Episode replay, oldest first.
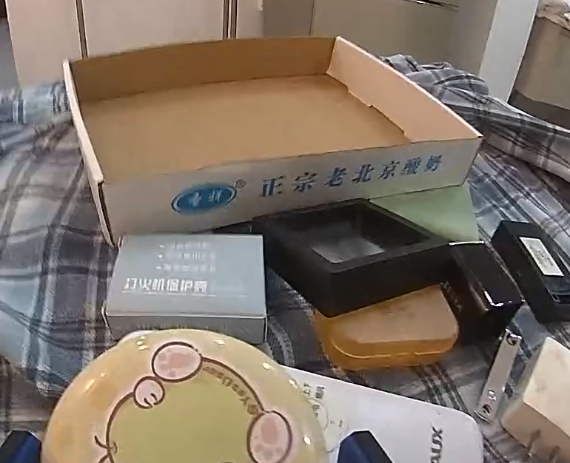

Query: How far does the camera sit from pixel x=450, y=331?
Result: 19 centimetres
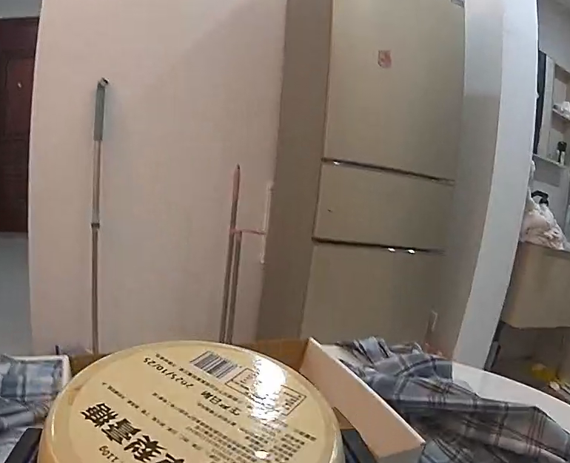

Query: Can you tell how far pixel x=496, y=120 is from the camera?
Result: 166 centimetres
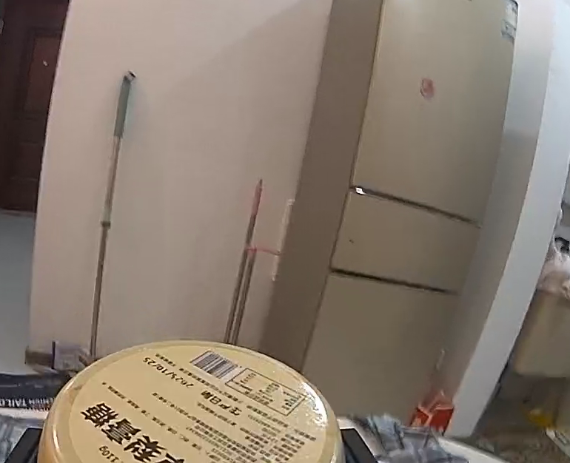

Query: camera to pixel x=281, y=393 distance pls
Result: 10 centimetres
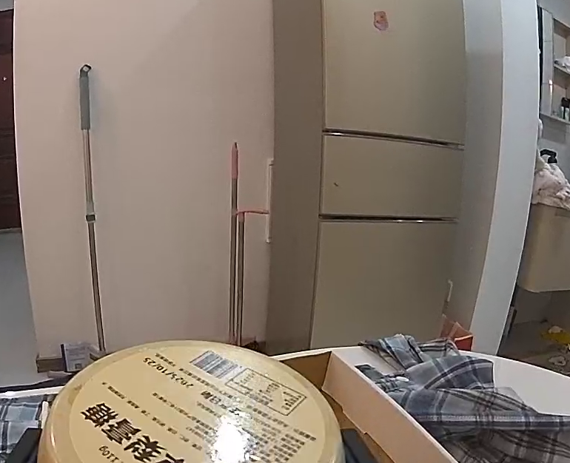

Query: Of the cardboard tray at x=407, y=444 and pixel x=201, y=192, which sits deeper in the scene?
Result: pixel x=201, y=192
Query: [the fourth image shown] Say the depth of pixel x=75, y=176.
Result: 150 centimetres
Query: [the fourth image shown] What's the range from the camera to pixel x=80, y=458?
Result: 7 centimetres
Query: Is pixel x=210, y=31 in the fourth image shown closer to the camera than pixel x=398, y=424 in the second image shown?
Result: no
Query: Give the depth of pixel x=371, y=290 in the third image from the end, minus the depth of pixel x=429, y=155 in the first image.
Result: 124 centimetres
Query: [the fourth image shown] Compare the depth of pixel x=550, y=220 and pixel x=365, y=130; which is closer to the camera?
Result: pixel x=365, y=130
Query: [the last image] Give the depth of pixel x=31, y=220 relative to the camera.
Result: 147 centimetres
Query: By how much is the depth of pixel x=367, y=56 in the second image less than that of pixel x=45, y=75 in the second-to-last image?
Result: 224 centimetres
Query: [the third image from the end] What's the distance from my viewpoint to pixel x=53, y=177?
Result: 154 centimetres
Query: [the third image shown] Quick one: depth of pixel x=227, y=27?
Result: 157 centimetres
